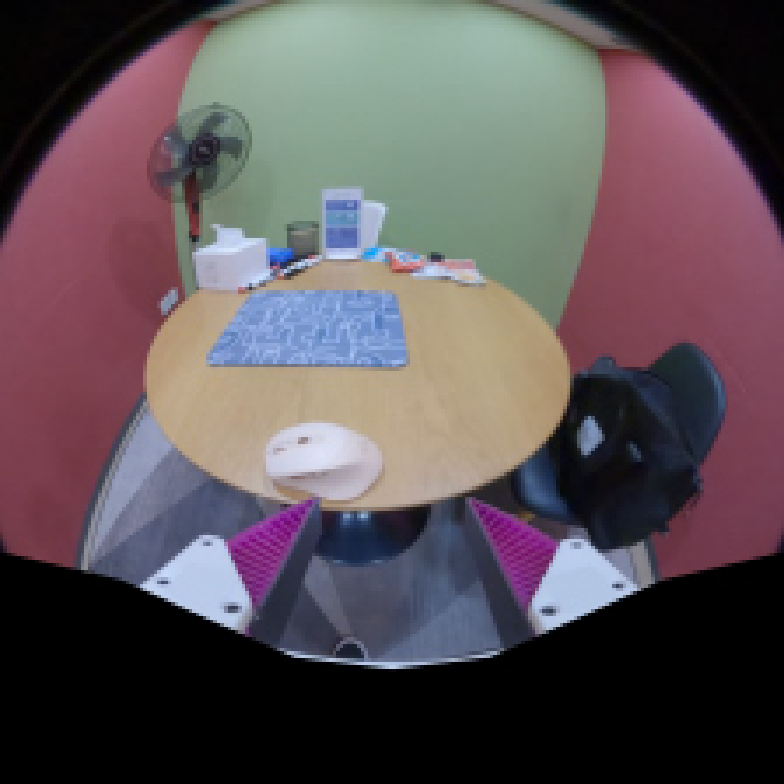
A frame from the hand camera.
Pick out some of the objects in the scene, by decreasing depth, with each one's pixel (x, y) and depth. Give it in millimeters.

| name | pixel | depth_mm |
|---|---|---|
| black chair | [348, 537] | 917 |
| snack packet | [376, 253] | 805 |
| snack packet | [463, 271] | 750 |
| snack packet | [400, 260] | 712 |
| dark cup | [302, 239] | 709 |
| white tissue box | [239, 264] | 553 |
| blue patterned mouse pad | [274, 327] | 474 |
| black backpack | [628, 467] | 424 |
| white computer mouse | [323, 460] | 251 |

